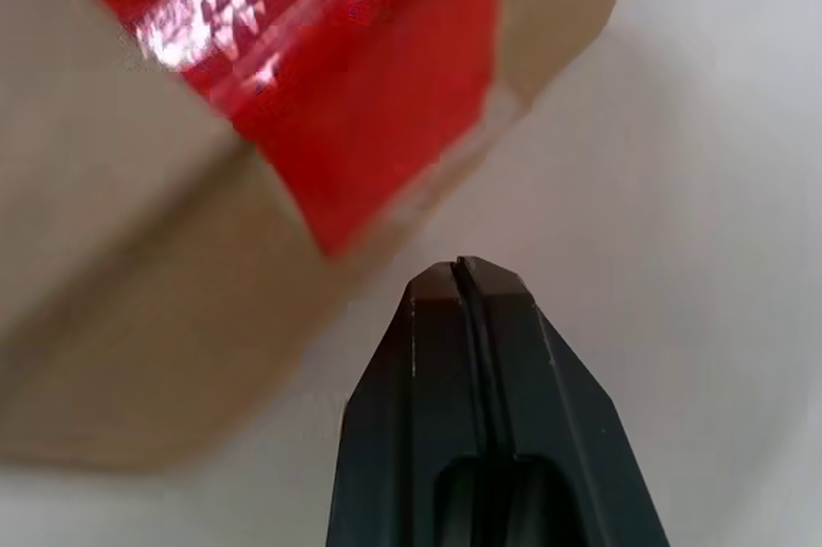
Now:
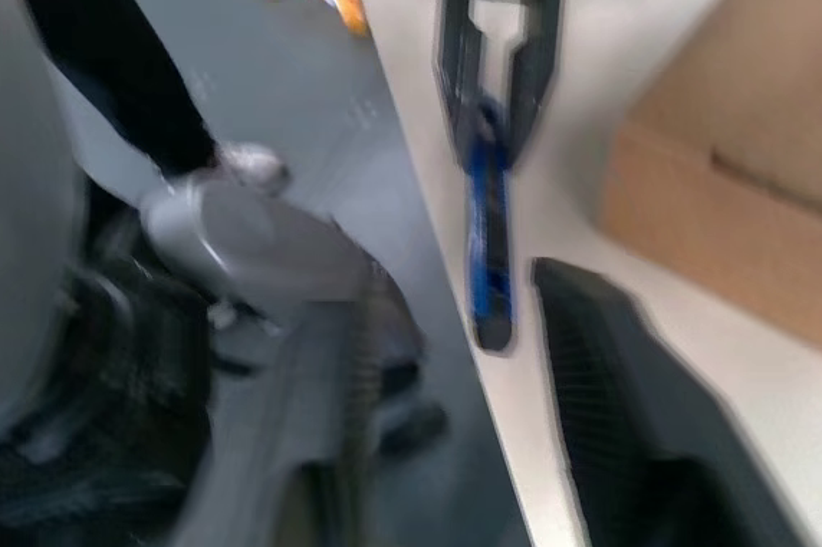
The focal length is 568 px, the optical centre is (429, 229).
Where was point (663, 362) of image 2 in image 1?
on the gripper
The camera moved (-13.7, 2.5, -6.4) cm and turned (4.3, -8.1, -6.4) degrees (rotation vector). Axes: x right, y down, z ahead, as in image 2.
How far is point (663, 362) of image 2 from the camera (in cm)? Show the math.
Same point in image 1: it moves with the camera, so can't triangulate
Estimated depth ≈ 7.0 cm
